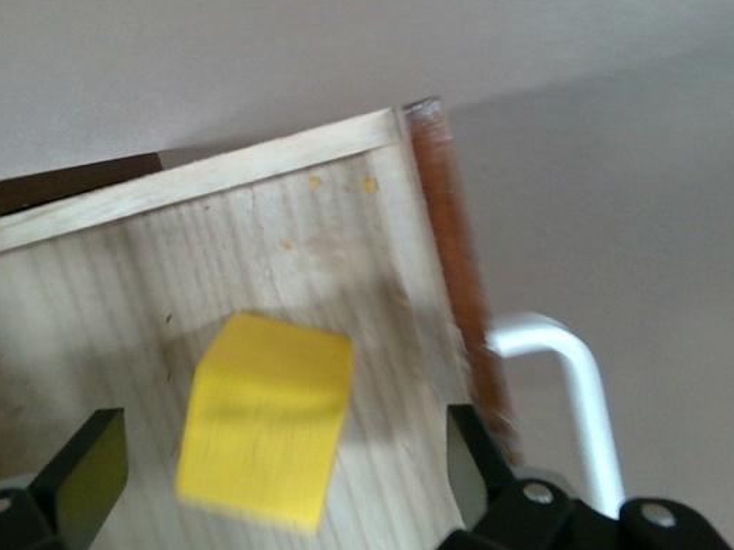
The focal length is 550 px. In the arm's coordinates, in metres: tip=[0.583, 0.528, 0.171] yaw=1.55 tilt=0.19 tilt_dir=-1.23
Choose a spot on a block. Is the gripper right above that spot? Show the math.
Block: pixel (267, 419)
Where the gripper would land: (288, 416)
Gap right in the image: about -0.001 m
Gap up in the image: about 0.008 m
Image right, in the arm's axes = (cos(yaw), sin(yaw)) = (cos(1.55), sin(1.55)) = (0.021, 1.000)
Image up, in the arm's axes = (-sin(yaw), cos(yaw)) = (-1.000, 0.021)
Move = gap right * image right + gap up * image up = -0.001 * (0.021, 1.000) + 0.008 * (-1.000, 0.021) = (-0.008, -0.001) m
Goal = tip + move = (0.583, 0.528) + (-0.008, -0.001) = (0.575, 0.527) m
Distance to move = sqrt((-0.008)^2 + (-0.001)^2) = 0.008 m
Lined up (within 0.02 m)? 0.008 < 0.02, so yes
